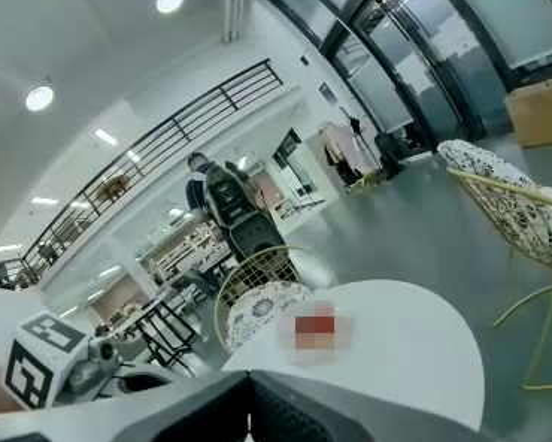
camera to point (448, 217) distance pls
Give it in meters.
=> about 1.85 metres
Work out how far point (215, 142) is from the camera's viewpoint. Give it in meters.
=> about 4.57 metres
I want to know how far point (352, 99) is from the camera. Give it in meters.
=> about 4.12 metres
